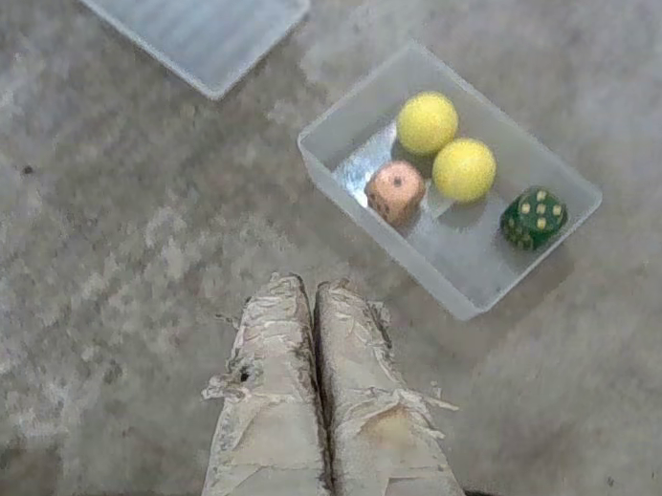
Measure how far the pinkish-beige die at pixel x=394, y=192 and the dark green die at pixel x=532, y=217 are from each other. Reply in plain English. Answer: The pinkish-beige die at pixel x=394, y=192 and the dark green die at pixel x=532, y=217 are 14.4 centimetres apart.
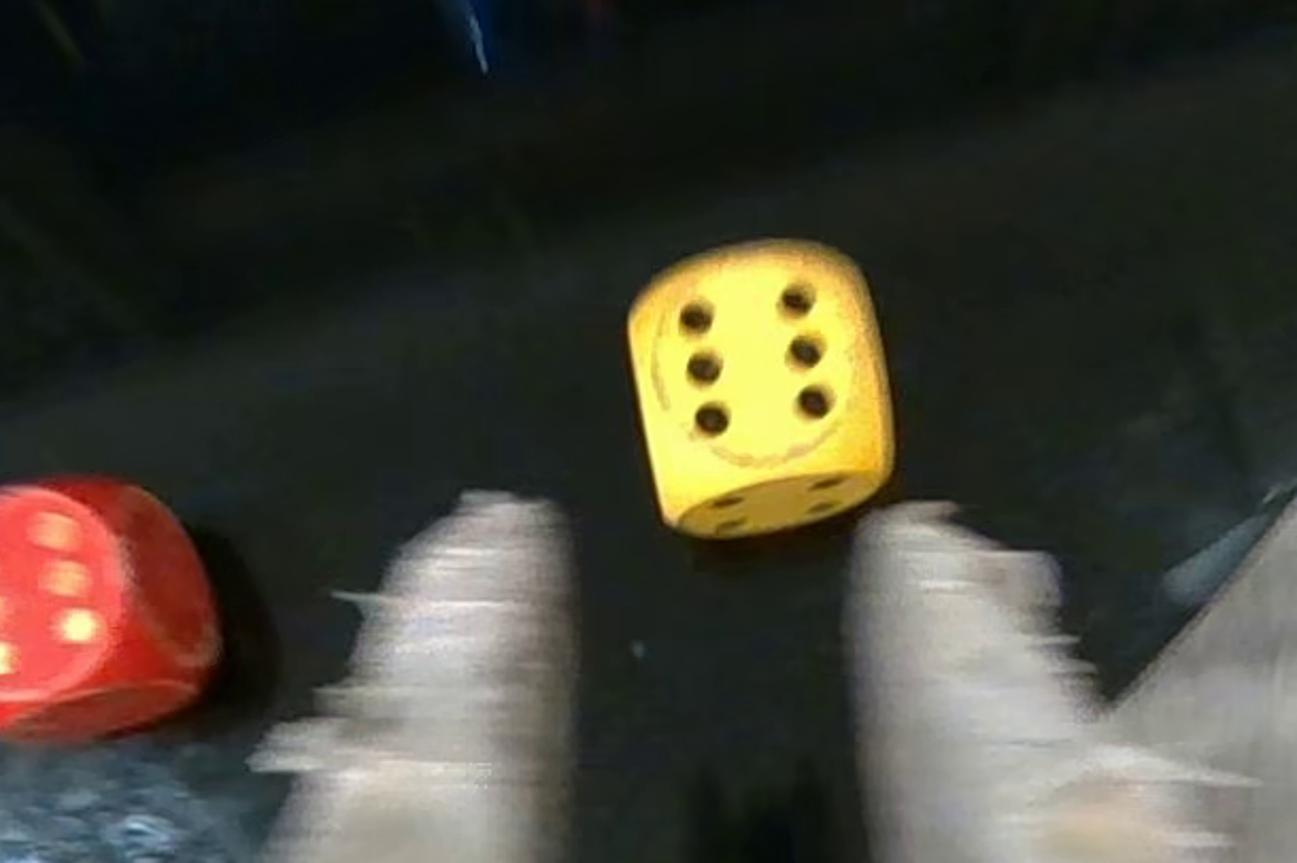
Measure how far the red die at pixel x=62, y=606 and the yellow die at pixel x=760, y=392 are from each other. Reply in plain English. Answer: The red die at pixel x=62, y=606 and the yellow die at pixel x=760, y=392 are 16.1 centimetres apart.
